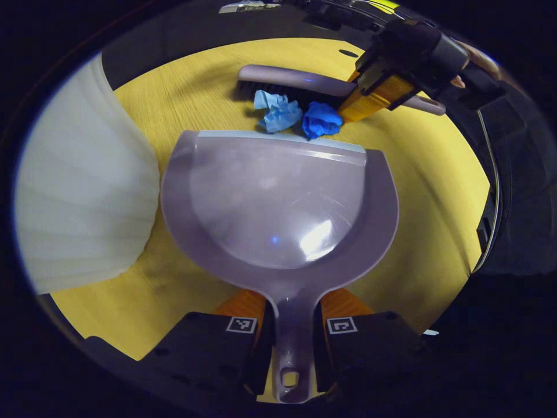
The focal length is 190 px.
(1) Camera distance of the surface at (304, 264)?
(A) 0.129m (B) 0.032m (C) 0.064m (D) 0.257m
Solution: (A) 0.129m
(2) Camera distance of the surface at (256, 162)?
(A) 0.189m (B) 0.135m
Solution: (B) 0.135m
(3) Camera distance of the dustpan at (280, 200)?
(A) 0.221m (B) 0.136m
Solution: (B) 0.136m
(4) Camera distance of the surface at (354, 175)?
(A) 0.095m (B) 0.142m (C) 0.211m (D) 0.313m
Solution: (B) 0.142m
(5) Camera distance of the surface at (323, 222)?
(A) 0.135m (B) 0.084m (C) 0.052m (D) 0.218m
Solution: (A) 0.135m
